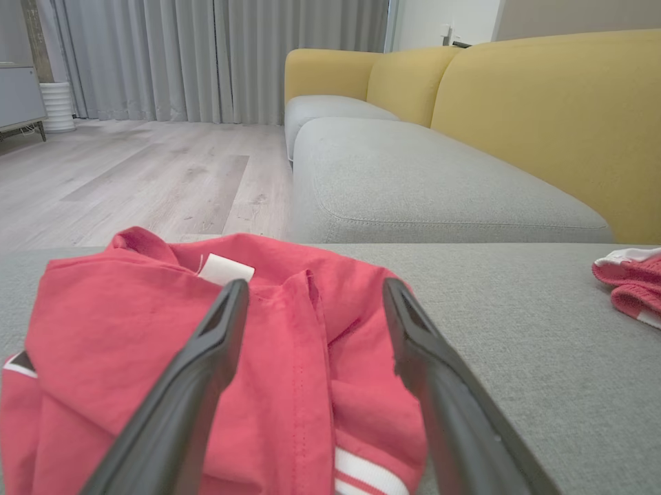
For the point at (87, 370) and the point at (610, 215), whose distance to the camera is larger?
The point at (610, 215).

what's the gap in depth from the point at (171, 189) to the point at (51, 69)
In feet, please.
3.2 ft.

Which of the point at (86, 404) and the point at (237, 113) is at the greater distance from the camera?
The point at (237, 113).

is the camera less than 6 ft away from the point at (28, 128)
No.

